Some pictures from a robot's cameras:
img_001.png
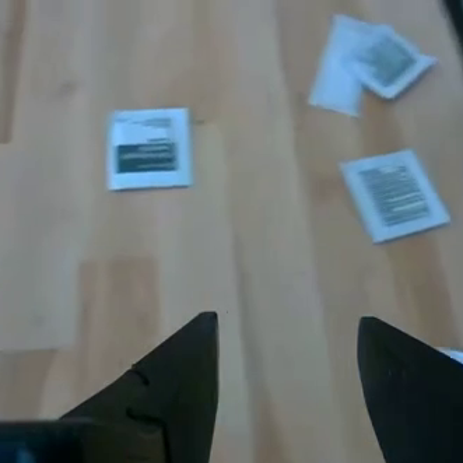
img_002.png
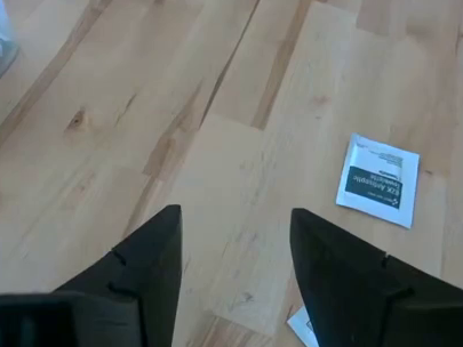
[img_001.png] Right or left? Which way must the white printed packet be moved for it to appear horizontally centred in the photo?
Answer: Left.
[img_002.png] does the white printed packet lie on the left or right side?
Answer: Right.
